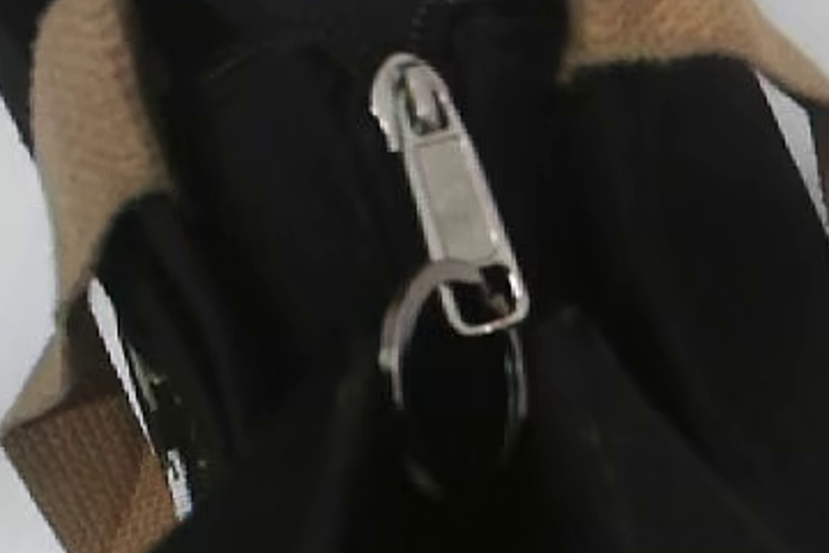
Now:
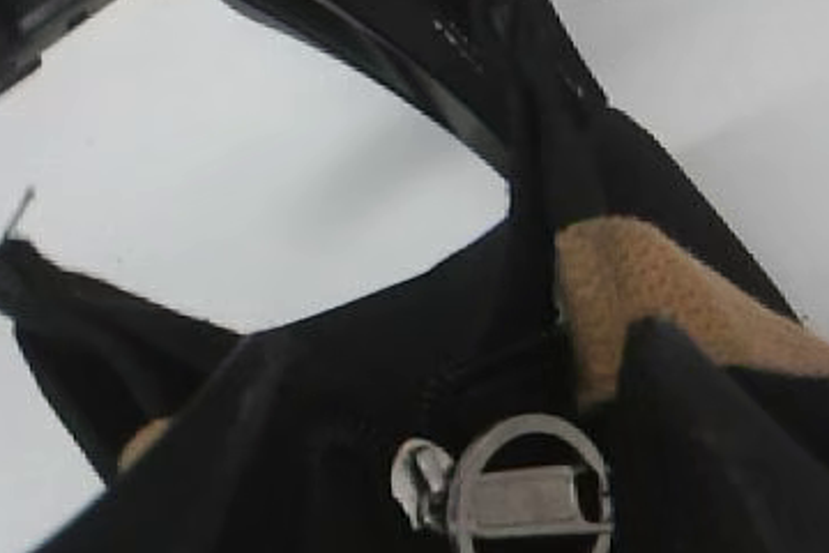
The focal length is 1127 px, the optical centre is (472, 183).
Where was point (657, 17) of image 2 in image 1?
out of view
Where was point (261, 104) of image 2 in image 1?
out of view
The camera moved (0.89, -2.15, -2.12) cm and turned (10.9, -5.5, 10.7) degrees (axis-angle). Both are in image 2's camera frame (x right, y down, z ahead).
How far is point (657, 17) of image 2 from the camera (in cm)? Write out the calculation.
Match in image 1: out of view, so can't triangulate
Estimated depth ≈ 36.3 cm
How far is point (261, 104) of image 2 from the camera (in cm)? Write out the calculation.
Match in image 1: out of view, so can't triangulate
Estimated depth ≈ 37.7 cm
